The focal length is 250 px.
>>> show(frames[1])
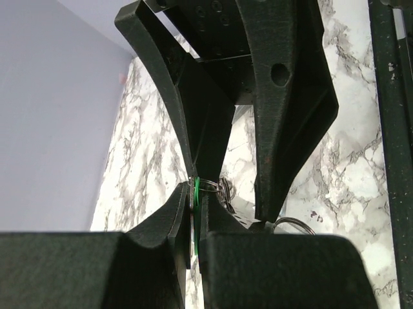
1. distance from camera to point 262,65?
around 10.6 centimetres
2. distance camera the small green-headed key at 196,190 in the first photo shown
around 13.0 centimetres
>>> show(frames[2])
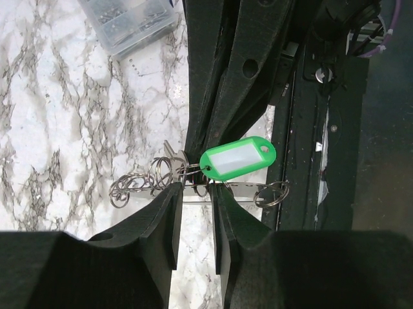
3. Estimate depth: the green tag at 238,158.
around 14.2 centimetres
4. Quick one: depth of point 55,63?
around 46.7 centimetres
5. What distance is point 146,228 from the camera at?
around 8.1 centimetres
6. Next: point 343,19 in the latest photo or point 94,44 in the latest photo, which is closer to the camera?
point 343,19 in the latest photo
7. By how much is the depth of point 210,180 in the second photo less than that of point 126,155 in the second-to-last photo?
55.5 centimetres
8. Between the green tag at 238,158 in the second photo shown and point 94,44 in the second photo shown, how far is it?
around 45.1 centimetres
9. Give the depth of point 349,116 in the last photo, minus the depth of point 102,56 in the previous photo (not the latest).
-37.2 centimetres
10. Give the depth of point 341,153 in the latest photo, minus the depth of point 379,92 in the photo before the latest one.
7.7 centimetres
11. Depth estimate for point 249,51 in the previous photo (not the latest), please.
around 14.0 centimetres
